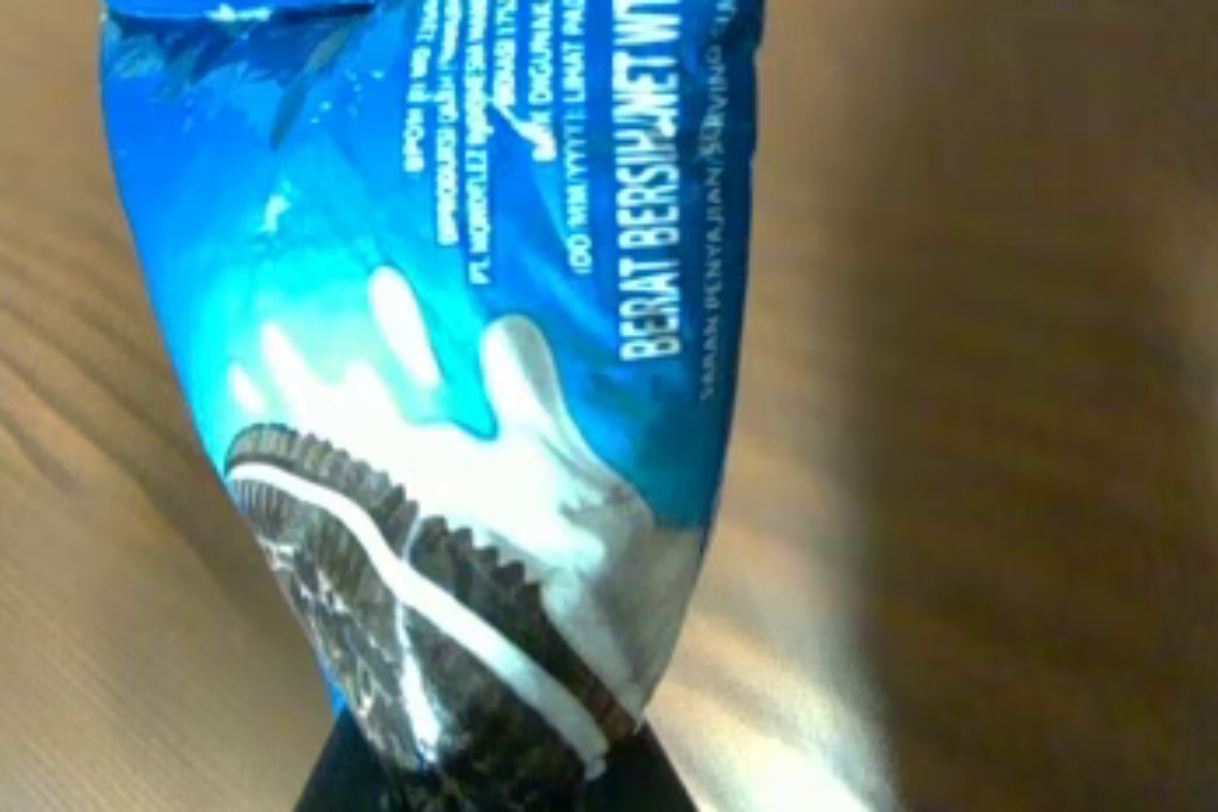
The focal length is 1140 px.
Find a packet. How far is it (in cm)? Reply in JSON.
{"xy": [428, 64], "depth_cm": 7.3}
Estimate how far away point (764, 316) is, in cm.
15.9
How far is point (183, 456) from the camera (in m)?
0.26
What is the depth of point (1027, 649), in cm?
13.8
